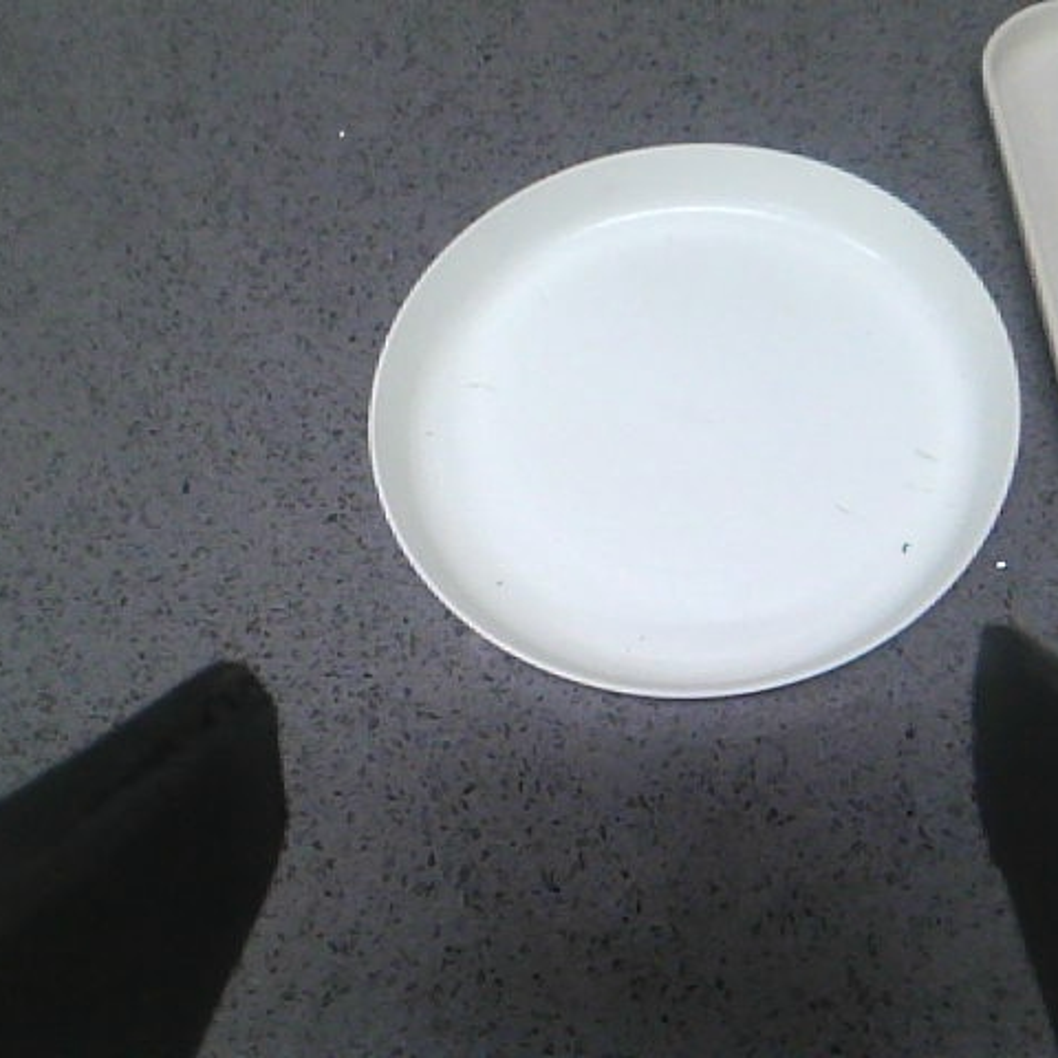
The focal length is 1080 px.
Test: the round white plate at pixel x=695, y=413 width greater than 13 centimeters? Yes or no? yes
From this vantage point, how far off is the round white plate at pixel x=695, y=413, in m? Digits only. 0.328
